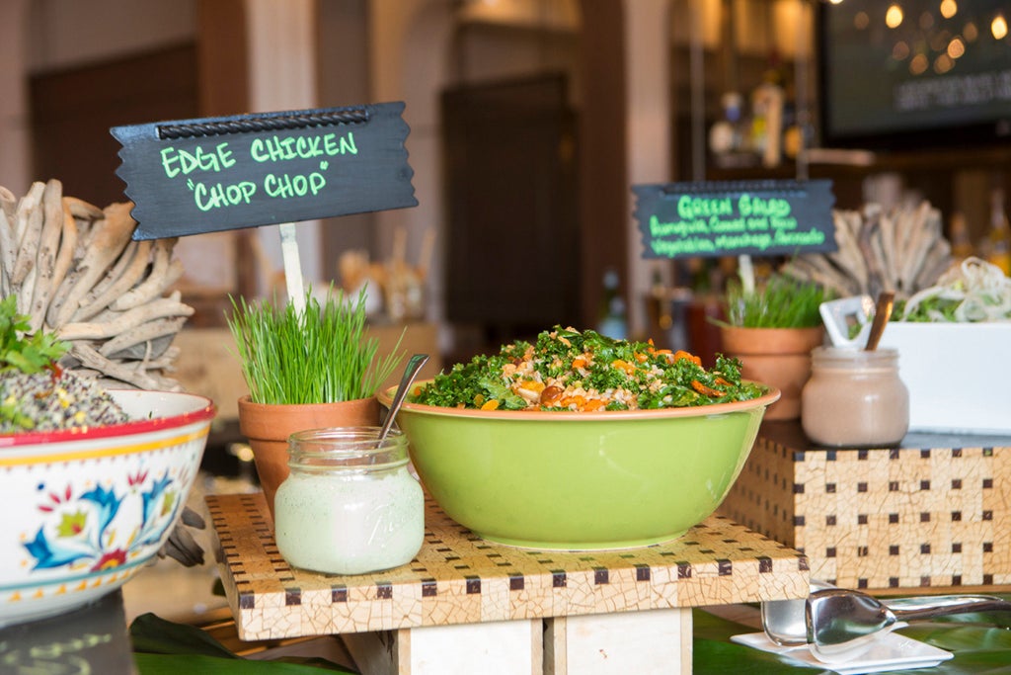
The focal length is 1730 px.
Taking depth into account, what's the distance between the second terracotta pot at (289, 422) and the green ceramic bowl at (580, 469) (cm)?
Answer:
Roughly 25.0cm.
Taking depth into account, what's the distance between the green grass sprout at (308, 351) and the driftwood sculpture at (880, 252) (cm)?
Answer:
Roughly 70.9cm.
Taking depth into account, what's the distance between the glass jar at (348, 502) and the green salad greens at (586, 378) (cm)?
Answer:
Roughly 21.4cm.
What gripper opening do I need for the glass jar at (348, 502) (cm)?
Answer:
Roughly 10.4cm.
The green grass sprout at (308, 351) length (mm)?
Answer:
Roughly 134mm.
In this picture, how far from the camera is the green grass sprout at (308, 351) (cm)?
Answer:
Roughly 138.0cm.
